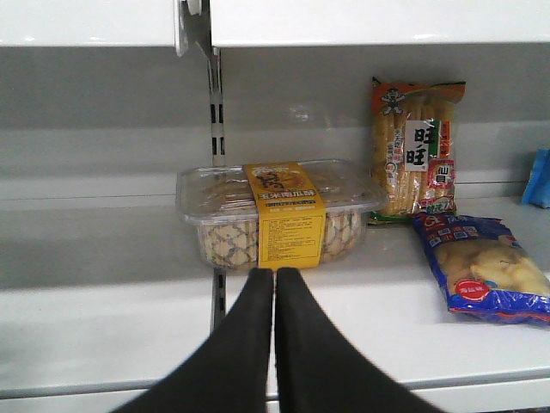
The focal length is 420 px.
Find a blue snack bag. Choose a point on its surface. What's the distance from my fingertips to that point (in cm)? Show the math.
Where the fingertips would meet: at (275, 298), depth ≈ 12.0 cm
Blue snack bag: at (537, 189), depth ≈ 63.3 cm
Ahead = object depth - fingertip depth = 63.3 - 12.0 = 51.3 cm
Right of the fingertips ≈ 39.1 cm
Down from the fingertips ≈ -3.5 cm
Straight-line distance = sqrt(ahead^2 + right^2 + down^2) = sqrt(51.3^2 + 39.1^2 + (-3.5)^2) = 64.6 cm
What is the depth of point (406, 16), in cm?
22.1
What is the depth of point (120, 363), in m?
0.373
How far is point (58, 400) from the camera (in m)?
0.346
